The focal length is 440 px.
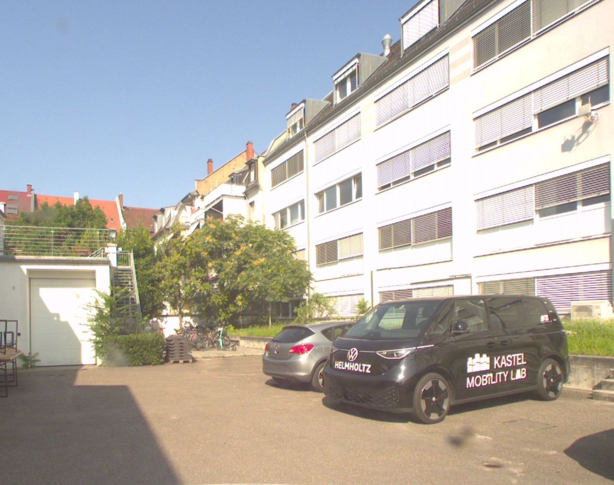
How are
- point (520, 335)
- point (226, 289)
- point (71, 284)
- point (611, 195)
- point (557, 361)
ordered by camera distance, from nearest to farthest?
point (520, 335) → point (557, 361) → point (611, 195) → point (71, 284) → point (226, 289)

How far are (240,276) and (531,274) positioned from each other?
44.2ft

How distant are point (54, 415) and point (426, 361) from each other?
18.9 ft

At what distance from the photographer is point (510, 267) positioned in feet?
55.4

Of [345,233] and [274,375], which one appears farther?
[345,233]

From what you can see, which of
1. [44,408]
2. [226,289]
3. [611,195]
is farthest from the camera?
[226,289]

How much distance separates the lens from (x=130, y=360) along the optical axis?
45.2 feet

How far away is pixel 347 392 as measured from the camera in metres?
6.94

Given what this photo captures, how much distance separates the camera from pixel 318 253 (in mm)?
26909

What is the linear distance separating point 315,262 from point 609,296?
14.9m

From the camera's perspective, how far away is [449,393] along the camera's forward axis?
22.1ft

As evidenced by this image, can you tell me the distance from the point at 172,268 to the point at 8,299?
9.12 m

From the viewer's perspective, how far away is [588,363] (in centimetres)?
924

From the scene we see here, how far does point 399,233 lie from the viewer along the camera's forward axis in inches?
847

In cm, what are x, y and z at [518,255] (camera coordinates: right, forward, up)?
(703, 1673, -56)

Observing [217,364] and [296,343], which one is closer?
[296,343]

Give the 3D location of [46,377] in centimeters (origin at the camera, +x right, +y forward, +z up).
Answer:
(-712, 1057, -354)

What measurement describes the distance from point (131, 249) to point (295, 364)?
2086 centimetres

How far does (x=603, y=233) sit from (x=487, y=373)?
388 inches

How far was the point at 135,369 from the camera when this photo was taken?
12.7m

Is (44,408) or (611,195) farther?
(611,195)

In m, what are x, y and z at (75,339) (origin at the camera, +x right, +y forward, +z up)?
(-8.97, 15.41, -3.60)

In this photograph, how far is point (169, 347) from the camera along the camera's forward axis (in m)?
15.4
